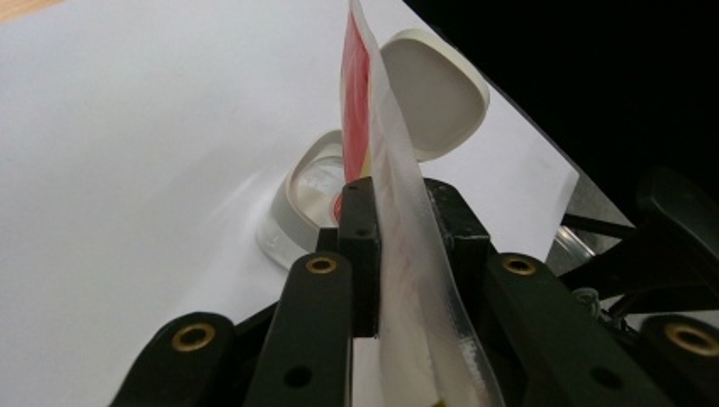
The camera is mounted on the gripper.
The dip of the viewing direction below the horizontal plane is 59 deg.
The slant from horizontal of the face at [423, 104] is 89 deg.
